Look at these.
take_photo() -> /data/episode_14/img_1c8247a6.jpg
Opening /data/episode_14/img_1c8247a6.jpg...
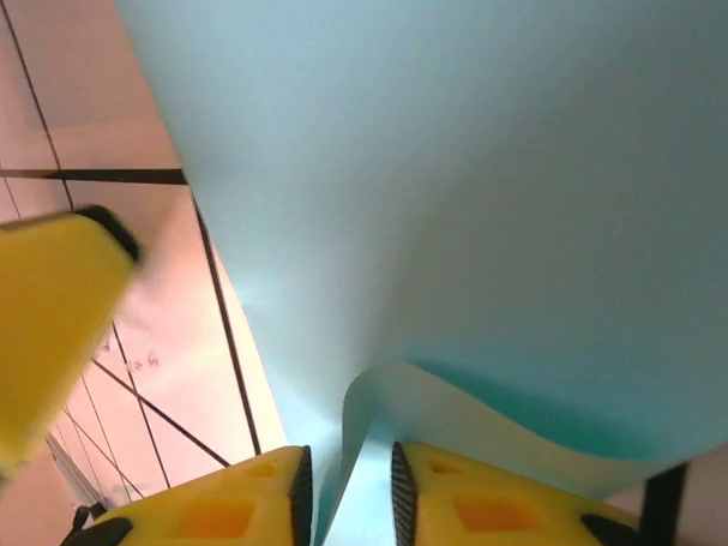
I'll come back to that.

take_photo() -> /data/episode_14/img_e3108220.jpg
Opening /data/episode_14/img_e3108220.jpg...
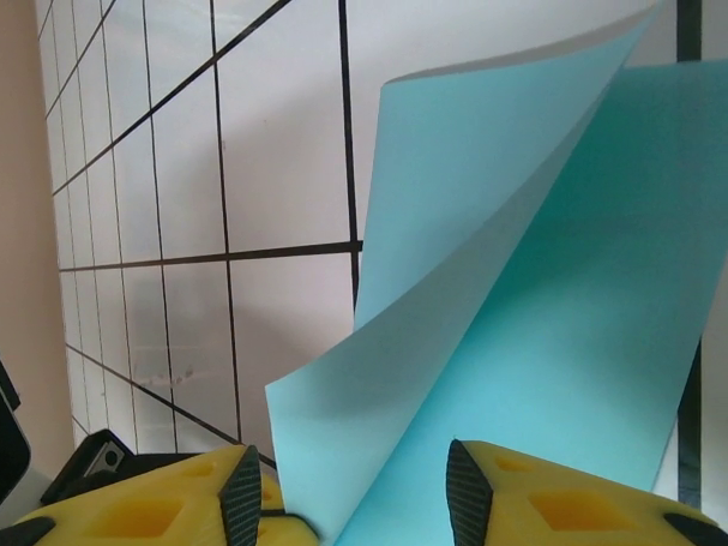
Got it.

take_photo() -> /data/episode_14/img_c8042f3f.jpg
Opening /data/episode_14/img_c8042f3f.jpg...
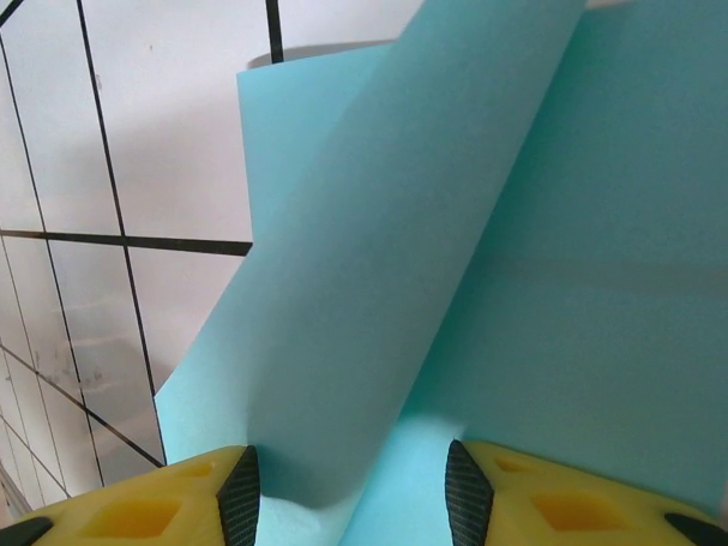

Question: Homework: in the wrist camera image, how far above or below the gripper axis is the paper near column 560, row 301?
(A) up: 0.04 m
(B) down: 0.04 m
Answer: A

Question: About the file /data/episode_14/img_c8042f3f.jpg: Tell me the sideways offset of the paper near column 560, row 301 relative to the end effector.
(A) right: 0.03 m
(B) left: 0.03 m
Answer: A

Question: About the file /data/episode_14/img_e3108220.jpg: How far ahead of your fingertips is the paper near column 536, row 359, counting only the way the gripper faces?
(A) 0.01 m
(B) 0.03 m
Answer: B

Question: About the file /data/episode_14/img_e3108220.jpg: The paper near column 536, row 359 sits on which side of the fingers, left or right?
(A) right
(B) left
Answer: A

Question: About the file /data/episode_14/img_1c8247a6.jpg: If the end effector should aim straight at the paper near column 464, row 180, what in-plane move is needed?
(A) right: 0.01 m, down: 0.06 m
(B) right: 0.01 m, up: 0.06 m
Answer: B

